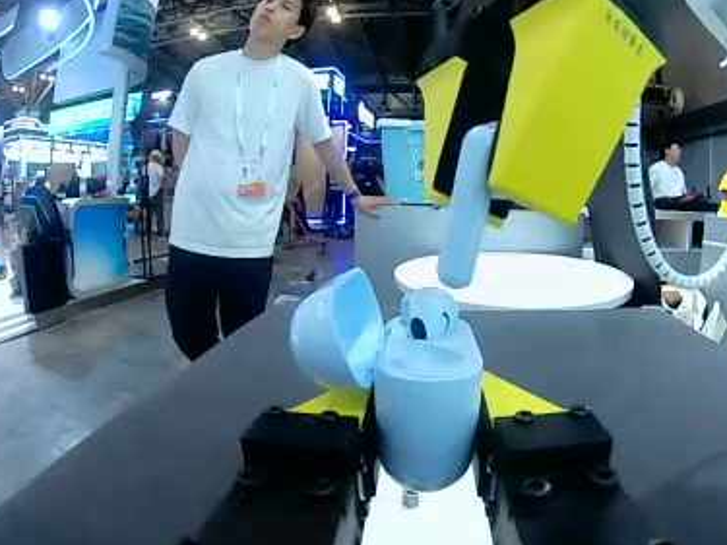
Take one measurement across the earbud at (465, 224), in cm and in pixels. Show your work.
Physical size ≈ 3.1 cm
Opposite edges: (453, 288), (486, 125)
Apparent size = sqrt((486 - 453)^2 + (288 - 125)^2) = 166 px
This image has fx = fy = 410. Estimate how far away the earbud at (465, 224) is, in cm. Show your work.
Depth = focal length * physical size / apparent size = 410 * 3.1 / 166 = 7.7 cm
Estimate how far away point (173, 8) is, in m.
5.104
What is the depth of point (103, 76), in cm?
278.6
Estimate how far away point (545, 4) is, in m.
0.065
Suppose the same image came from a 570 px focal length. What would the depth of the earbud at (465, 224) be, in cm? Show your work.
Depth = focal length * physical size / apparent size = 570 * 3.1 / 166 = 10.6 cm
